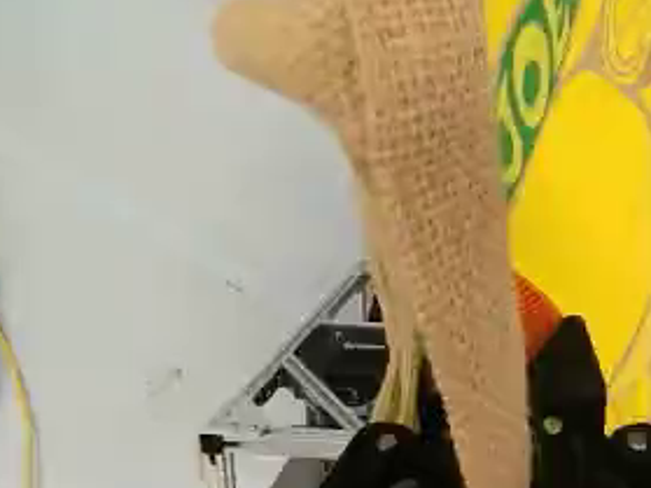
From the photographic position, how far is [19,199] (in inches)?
51.81

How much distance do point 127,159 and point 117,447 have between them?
0.634m

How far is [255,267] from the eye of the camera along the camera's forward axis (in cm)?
119.9

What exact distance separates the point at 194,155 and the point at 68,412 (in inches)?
25.62

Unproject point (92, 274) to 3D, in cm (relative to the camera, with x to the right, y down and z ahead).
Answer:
(-43.6, 5.3, 131.6)

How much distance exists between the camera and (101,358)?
137.0cm

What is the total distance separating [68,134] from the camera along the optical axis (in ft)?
4.063

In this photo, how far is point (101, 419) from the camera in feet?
4.656

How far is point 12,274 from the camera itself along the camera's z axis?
1.374 meters

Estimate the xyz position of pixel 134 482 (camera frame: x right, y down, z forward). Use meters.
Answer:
(-0.389, 0.513, 1.447)

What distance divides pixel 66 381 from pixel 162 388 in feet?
0.677

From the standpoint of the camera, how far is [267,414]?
0.675 metres

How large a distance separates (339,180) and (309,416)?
535 mm

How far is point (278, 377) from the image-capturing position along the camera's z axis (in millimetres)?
696

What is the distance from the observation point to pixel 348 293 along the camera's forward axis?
0.926 metres

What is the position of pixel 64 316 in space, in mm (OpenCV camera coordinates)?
(-499, 139, 1366)
